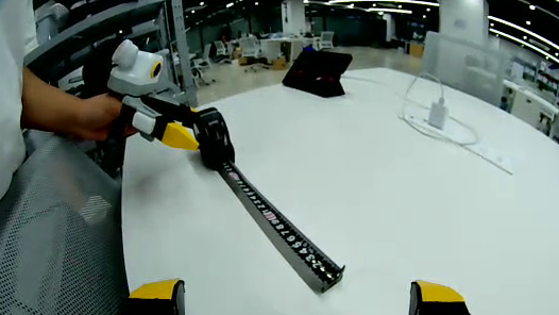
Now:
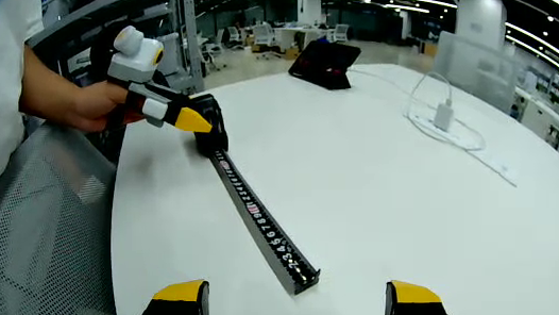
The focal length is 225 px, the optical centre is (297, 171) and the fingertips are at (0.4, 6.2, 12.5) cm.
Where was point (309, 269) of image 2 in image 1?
[334, 267]
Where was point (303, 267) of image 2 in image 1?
[327, 266]
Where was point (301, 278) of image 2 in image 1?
[326, 276]
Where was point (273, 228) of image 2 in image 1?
[292, 232]
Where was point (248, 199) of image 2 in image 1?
[263, 207]
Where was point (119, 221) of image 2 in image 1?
[131, 236]
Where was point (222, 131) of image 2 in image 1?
[228, 143]
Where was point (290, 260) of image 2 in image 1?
[313, 260]
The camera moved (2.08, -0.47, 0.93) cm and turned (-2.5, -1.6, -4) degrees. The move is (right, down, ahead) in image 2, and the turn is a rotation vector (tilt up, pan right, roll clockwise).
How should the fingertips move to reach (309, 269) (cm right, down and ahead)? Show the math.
Match in image 1: (334, 267)
Lens distortion: small
With the camera's turn undone = (334, 267) rotated by (2.5, 1.6, 4) degrees = (333, 259)
Parallax in x = 333 - 309 = 24 px
Pixels from centre = 333 - 297 = 36 px
Depth = (focal length · move right - pixels from centre · move ahead) / parallax = (225 · 2.08 - 36 · 0.93) / 24 = (468 - 33.48) / 24 = 434.52 / 24 = 18.1 cm
Right of the camera ≈ 1.1 cm
Down from the camera ≈ 8.4 cm
From the fingertips = (right, down, depth) - fingertips = (1.1, 8.4, 18.1) - (0.4, 6.2, 12.5) = (0.7, 2.2, 5.6) cm
Between the fingers? no
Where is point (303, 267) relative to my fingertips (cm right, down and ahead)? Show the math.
Match in image 1: (327, 266)
Lens distortion: small
With the camera's turn undone = (327, 266) rotated by (2.5, 1.6, 4) degrees = (327, 257)
Parallax in x = 327 - 303 = 24 px
Pixels from centre = 327 - 297 = 30 px
Depth = (focal length · move right - pixels from centre · move ahead) / parallax = (225 · 2.08 - 30 · 0.93) / 24 = (468 - 27.9) / 24 = 440.1 / 24 = 18.3 cm
Right of the camera ≈ 0.5 cm
Down from the camera ≈ 8.3 cm
From the fingertips = (right, down, depth) - fingertips = (0.5, 8.3, 18.3) - (0.4, 6.2, 12.5) = (0.1, 2.1, 5.8) cm
Between the fingers? no
